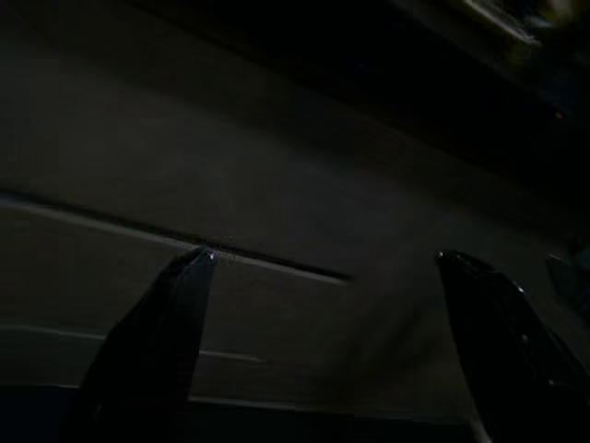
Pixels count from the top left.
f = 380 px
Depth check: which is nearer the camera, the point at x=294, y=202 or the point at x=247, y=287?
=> The point at x=294, y=202.
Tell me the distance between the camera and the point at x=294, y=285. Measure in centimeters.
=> Approximately 42.4 cm.
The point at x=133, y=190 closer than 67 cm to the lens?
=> Yes.
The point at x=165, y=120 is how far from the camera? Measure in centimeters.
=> Approximately 24.8 cm.
